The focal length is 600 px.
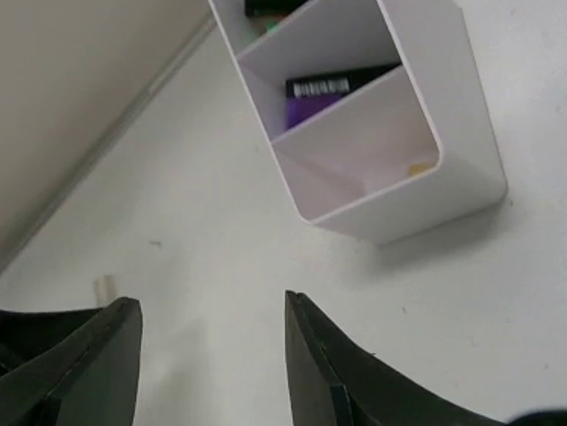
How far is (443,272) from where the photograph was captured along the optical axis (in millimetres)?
357

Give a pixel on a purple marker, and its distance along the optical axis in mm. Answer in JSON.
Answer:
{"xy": [331, 88], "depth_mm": 363}

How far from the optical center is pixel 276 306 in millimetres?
443

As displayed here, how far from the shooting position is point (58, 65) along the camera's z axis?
0.623m

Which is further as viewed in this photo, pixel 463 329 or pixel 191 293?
pixel 191 293

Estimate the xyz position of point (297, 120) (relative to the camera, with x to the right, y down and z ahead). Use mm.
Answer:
(8, -54, 353)

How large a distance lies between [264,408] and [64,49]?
1.364 feet

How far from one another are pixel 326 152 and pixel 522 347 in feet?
0.488

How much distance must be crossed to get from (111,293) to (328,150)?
1.140 feet

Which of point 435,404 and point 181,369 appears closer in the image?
point 435,404

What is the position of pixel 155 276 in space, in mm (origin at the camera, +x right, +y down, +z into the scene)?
(-122, 61, 563)

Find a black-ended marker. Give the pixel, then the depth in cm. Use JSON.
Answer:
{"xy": [276, 2], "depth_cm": 35.8}

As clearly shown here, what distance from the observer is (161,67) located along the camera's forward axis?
2.182 feet

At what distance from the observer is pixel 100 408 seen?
0.094 meters

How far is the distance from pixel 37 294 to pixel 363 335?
513mm

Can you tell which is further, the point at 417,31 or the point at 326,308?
the point at 326,308

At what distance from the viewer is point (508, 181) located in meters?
0.343

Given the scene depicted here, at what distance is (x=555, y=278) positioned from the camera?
12.33 inches

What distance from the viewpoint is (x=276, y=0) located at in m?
0.357
